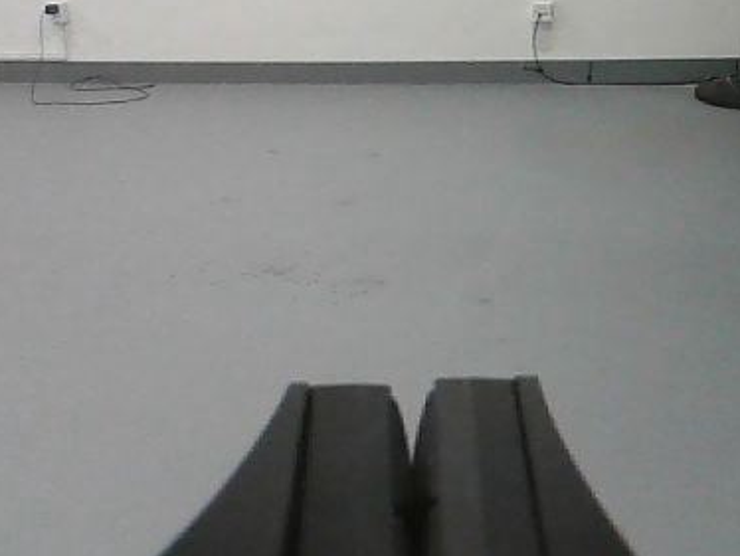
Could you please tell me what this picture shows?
It shows a mostly empty grey floor leading to a white wall, with two dark gripper fingers in the foreground.
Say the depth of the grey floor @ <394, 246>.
roughly 2.4 meters
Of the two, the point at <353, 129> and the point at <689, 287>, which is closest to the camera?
the point at <689, 287>
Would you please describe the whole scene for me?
A wide, mostly bare grey floor with a few dark marks stretches to a white wall with a grey strip along its base. Dark cables run down from two outlets on the wall, and part of a dark object shows at the right edge. Two dark gripper fingers point into the view from the bottom.
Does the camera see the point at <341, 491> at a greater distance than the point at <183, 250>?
nope
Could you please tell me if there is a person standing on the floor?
No, there is nobody standing on the floor.
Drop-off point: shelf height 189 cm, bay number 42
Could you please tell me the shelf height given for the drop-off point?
The shelf height given is 189 cm.
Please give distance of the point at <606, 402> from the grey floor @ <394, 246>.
roughly 0.8 meters
